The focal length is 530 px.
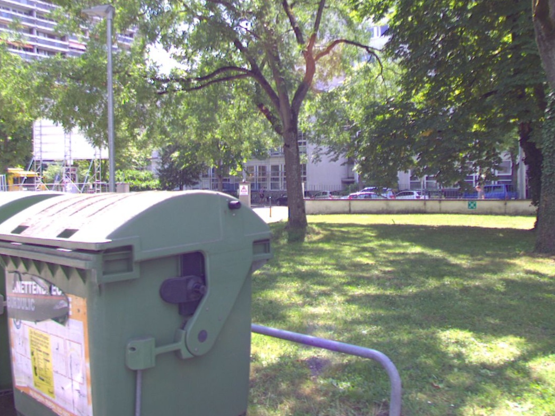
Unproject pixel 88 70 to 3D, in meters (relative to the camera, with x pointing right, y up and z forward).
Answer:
(-4.89, 3.46, 13.38)

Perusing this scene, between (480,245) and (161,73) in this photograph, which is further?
(161,73)

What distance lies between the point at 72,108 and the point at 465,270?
9298 millimetres

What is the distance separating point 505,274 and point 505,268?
1.37ft

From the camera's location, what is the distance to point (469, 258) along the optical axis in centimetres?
913

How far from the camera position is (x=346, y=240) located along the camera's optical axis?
13148 mm

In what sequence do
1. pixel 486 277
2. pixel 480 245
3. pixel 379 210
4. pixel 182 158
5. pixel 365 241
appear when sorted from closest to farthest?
pixel 486 277
pixel 480 245
pixel 365 241
pixel 379 210
pixel 182 158

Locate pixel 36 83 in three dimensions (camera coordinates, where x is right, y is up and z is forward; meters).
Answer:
(-5.87, 2.93, 12.54)

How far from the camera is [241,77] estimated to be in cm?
1594

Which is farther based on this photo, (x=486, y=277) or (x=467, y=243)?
(x=467, y=243)

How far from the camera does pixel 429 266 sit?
8441 mm

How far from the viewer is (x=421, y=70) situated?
1700cm

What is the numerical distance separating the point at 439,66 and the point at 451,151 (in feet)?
7.94

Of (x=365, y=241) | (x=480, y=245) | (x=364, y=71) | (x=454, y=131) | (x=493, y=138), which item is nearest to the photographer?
(x=480, y=245)

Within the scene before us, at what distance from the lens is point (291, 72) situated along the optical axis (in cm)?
1452

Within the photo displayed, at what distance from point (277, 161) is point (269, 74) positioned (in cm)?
4080

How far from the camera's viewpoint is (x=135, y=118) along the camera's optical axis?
13.7 m

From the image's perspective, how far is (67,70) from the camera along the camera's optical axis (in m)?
12.8

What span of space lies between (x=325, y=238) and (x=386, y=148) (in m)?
8.36

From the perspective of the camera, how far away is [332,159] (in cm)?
5972

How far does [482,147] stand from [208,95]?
8562 millimetres

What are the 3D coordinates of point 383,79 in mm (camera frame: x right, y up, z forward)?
(4381, 5179, 21834)
